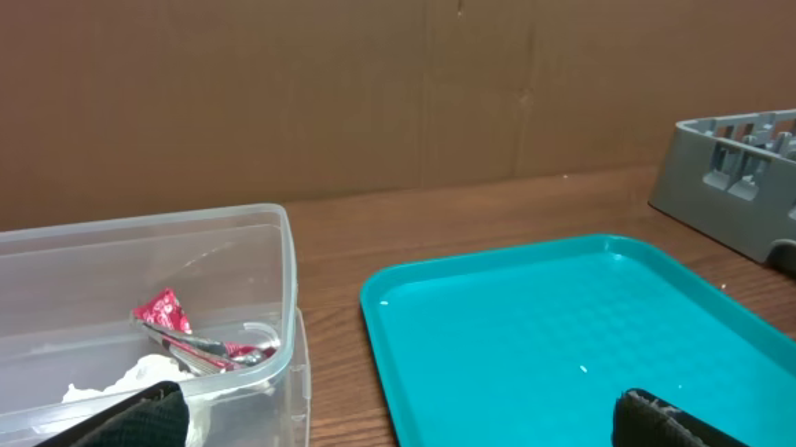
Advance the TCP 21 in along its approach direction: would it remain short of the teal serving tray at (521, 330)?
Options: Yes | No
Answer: No
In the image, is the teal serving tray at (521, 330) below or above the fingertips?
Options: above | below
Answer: above
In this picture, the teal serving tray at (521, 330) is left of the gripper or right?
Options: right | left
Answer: right
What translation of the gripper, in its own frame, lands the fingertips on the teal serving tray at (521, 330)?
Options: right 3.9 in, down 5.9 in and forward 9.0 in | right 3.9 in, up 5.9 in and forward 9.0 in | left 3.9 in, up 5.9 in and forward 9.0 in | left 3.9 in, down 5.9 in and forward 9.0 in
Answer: right 3.9 in, down 5.9 in and forward 9.0 in
